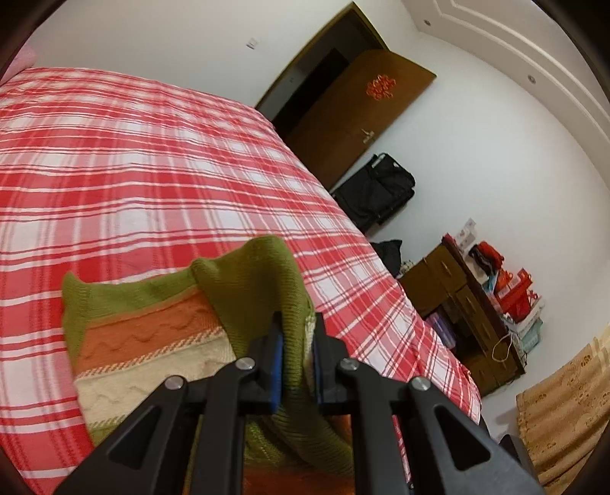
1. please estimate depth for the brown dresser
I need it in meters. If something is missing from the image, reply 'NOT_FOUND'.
Roughly 1.24 m.
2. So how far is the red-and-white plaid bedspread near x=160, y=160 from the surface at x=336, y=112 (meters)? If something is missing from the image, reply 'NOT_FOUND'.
Around 2.50 m.
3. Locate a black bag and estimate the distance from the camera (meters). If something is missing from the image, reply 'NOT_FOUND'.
x=378, y=190, 2.00 m
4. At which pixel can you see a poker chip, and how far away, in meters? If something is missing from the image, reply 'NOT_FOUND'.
NOT_FOUND
